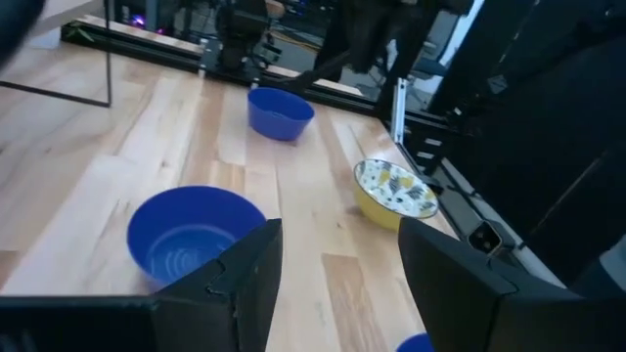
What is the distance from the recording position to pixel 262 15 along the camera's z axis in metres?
0.599

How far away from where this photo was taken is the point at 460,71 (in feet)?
9.432

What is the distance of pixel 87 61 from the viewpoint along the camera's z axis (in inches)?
22.08

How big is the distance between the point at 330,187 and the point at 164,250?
10.03 inches

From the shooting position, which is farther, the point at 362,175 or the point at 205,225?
the point at 362,175

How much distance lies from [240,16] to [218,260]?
0.611 m

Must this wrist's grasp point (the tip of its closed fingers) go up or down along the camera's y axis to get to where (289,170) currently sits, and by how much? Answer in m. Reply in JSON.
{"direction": "up", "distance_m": 0.032}

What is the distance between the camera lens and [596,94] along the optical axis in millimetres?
1820

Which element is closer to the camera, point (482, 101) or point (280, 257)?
point (280, 257)

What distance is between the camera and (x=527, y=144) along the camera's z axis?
2.173m

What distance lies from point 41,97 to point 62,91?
3.1 centimetres

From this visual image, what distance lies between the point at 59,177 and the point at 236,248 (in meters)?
0.361

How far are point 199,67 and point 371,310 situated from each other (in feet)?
1.907

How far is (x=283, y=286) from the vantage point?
31.6 cm

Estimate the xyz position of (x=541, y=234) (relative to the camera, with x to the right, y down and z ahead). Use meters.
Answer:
(1.483, 0.359, 2.057)

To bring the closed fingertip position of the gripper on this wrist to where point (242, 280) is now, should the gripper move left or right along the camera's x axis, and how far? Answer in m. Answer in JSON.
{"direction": "left", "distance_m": 0.025}

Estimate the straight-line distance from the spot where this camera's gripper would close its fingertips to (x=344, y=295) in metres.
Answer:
0.245

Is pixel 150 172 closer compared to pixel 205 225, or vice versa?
pixel 205 225

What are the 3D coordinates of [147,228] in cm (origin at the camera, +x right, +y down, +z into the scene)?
(-15.3, 4.4, 28.6)

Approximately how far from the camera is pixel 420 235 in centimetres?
9.0

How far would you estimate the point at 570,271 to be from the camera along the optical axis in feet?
6.174

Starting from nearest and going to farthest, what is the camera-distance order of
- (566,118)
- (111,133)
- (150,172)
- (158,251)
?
(158,251), (150,172), (111,133), (566,118)

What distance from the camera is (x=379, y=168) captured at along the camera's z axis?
18.87 inches

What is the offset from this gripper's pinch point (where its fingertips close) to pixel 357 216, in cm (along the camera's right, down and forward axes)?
(4.9, 3.3, 33.8)

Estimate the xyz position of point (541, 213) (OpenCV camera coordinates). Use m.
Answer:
(1.489, 0.226, 2.065)

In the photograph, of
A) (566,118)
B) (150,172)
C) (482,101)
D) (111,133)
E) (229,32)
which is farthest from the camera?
(566,118)

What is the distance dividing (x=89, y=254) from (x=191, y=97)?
36.8cm
